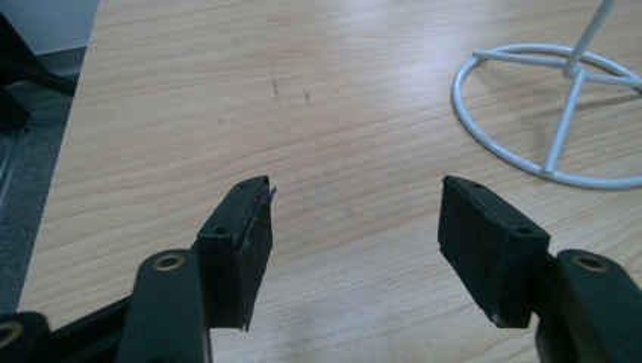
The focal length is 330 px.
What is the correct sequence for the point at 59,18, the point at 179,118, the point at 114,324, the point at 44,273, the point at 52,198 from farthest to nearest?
the point at 59,18
the point at 179,118
the point at 52,198
the point at 44,273
the point at 114,324

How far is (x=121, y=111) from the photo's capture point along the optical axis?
9.38 inches

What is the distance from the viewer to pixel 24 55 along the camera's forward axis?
1.068 metres

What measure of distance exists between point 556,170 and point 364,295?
137mm

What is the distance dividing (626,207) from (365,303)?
0.150 m

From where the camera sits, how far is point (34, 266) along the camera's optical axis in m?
0.170

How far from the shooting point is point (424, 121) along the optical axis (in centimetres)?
21.8

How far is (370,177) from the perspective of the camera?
0.193 meters

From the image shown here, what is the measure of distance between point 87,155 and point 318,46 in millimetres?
190

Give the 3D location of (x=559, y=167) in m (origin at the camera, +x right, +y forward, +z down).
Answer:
(0.140, 0.191, -0.009)

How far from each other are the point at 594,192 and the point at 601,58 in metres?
0.129

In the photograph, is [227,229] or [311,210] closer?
[227,229]

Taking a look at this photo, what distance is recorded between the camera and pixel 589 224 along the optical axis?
16.9 centimetres

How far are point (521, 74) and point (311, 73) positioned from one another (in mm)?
157

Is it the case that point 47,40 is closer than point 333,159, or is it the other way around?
point 333,159

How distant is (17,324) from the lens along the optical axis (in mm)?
53

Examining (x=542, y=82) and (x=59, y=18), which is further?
(x=59, y=18)

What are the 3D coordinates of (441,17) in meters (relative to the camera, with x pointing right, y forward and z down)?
(0.108, 0.295, -0.149)

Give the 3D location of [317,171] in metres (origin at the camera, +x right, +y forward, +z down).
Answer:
(-0.002, 0.197, -0.006)

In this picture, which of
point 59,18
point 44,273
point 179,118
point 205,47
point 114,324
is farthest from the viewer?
point 59,18

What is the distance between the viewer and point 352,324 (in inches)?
5.74

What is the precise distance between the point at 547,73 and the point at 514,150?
3.55 inches

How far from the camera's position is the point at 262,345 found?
142mm
